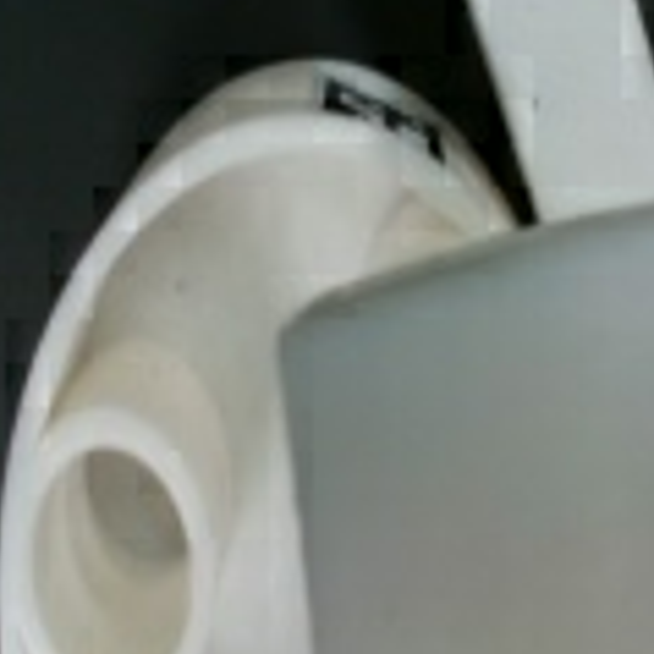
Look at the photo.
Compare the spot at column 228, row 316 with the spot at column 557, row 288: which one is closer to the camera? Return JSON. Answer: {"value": "spot at column 557, row 288"}
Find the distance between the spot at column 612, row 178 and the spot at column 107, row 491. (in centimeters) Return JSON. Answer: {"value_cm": 9.8}
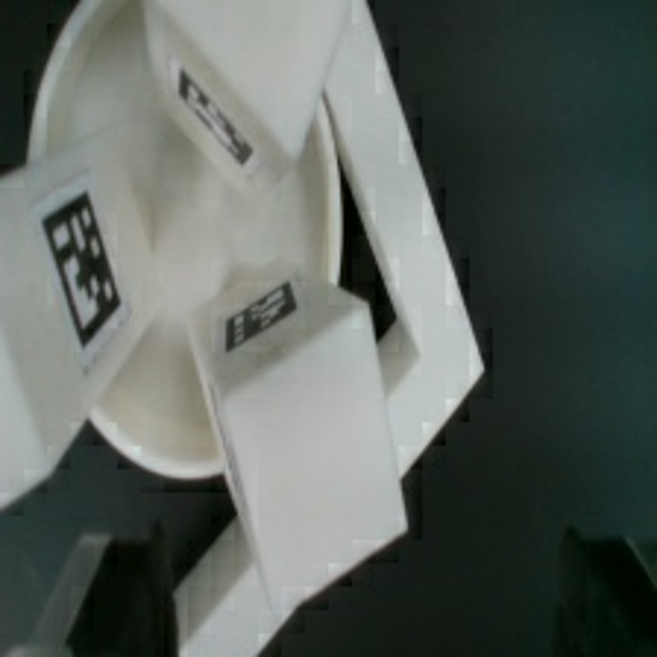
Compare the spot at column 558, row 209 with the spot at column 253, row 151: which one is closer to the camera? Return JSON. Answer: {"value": "spot at column 253, row 151"}
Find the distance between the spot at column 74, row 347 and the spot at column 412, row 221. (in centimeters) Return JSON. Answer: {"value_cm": 10.9}
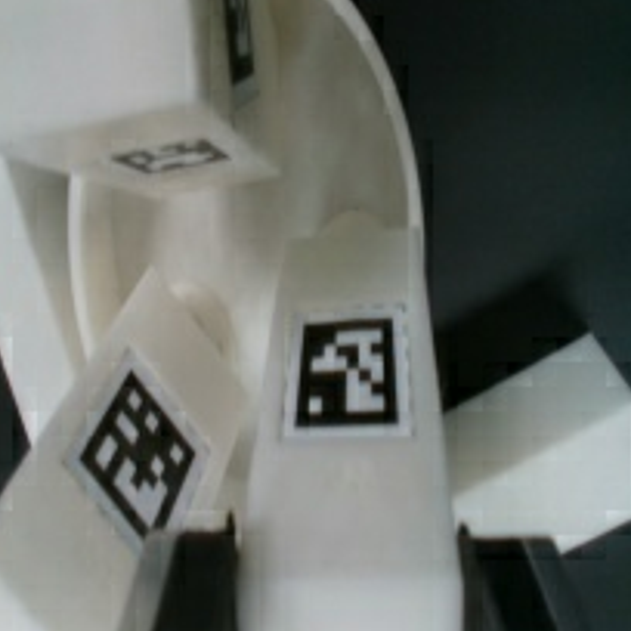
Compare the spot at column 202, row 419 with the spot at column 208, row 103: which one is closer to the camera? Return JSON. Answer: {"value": "spot at column 208, row 103"}
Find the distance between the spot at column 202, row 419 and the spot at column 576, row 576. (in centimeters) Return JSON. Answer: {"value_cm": 14.0}
